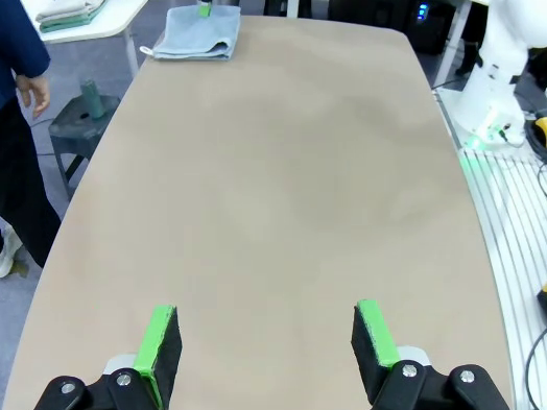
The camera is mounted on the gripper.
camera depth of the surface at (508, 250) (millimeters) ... 649
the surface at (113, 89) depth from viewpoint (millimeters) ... 2150
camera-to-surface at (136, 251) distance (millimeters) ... 453
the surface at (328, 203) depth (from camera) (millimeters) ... 515
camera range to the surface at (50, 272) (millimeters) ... 426
